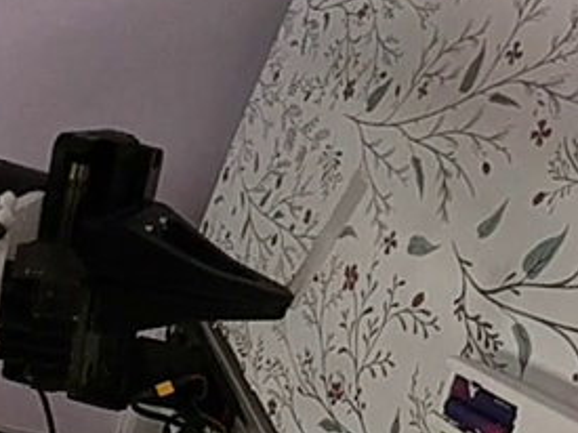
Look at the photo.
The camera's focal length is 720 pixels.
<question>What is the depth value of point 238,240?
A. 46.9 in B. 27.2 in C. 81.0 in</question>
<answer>B. 27.2 in</answer>
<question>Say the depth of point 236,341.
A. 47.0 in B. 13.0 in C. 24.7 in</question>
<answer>C. 24.7 in</answer>
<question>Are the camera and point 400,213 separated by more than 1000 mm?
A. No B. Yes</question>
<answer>A. No</answer>
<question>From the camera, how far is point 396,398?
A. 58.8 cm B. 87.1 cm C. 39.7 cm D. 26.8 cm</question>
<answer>C. 39.7 cm</answer>
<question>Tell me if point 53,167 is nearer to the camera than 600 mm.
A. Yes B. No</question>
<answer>A. Yes</answer>
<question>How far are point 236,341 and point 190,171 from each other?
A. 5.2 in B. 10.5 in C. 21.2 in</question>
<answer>B. 10.5 in</answer>
